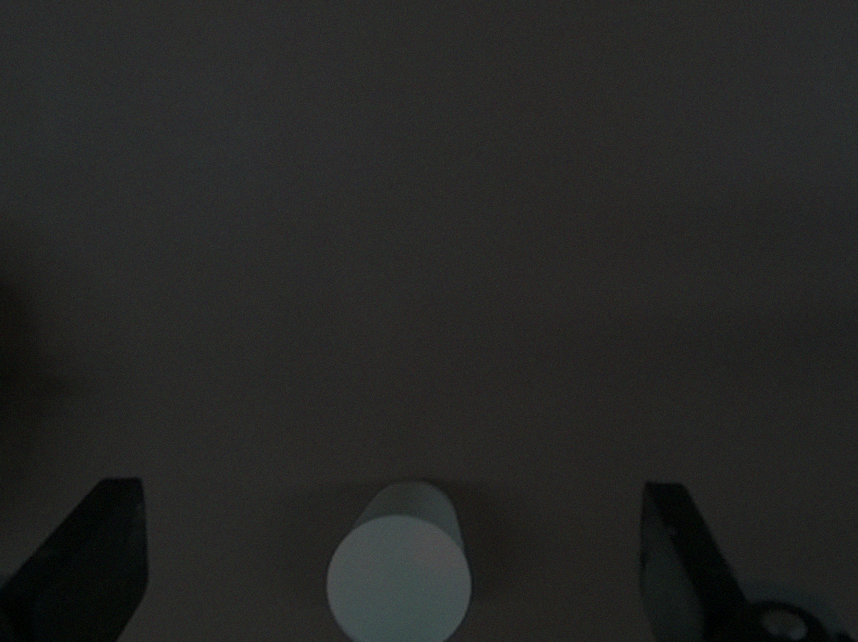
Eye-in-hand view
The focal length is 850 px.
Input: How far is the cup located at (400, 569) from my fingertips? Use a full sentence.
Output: Right now, the cup located at (400, 569) is 307 millimetres from the gripper tips.
